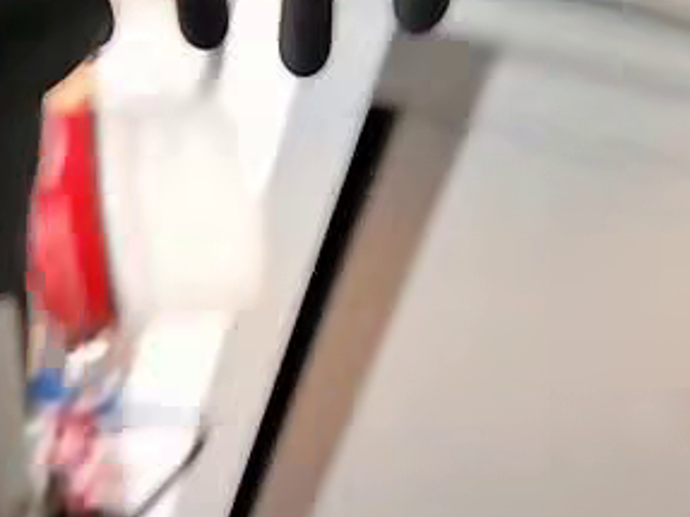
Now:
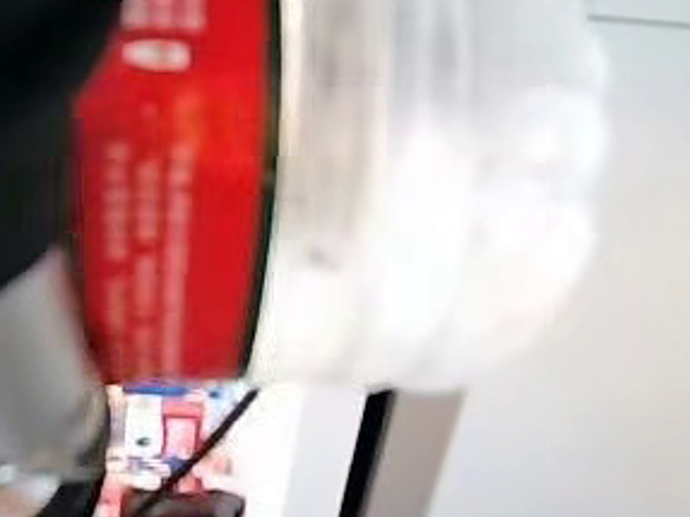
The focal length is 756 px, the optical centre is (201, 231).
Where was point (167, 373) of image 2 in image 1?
moved
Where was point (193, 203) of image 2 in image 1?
moved
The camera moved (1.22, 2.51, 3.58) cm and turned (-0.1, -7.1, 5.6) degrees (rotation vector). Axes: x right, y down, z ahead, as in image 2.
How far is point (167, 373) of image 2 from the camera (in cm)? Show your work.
In image 1: it moved, so can't triangulate
Depth by eye ≈ 10.1 cm
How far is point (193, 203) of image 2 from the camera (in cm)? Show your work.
In image 1: it moved, so can't triangulate
Depth by eye ≈ 8.6 cm
